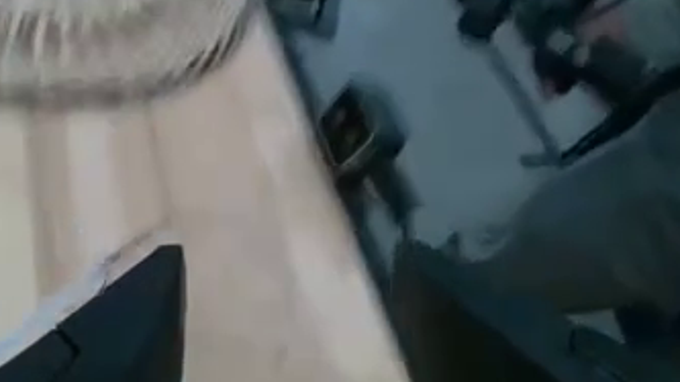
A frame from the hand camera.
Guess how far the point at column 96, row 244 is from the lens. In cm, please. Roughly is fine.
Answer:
It's roughly 31cm from the lens.
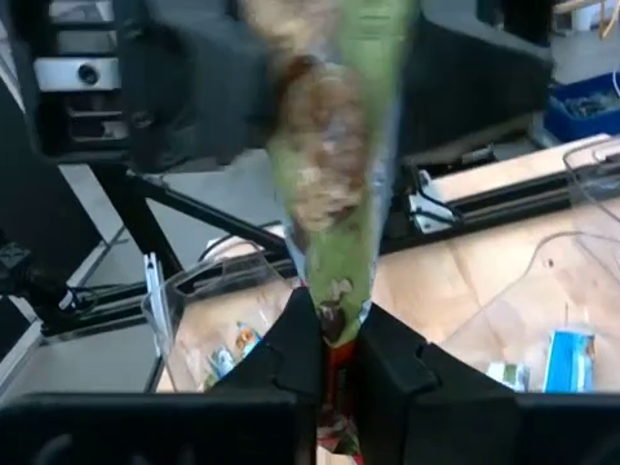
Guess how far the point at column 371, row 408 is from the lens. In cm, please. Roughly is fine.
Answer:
It's roughly 8cm from the lens.
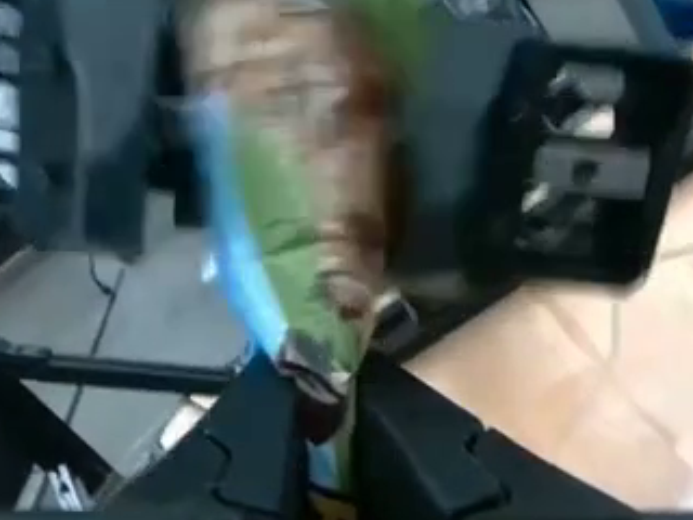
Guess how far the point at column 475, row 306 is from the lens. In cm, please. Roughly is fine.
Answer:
It's roughly 61cm from the lens.
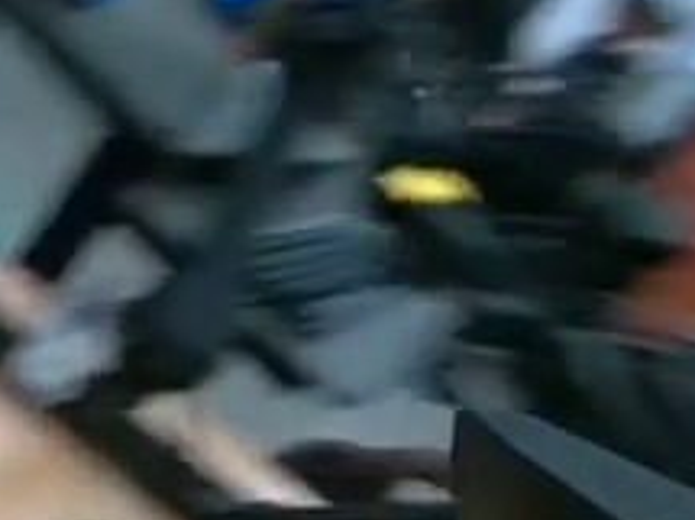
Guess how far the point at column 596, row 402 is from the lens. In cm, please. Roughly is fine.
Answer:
It's roughly 51cm from the lens.
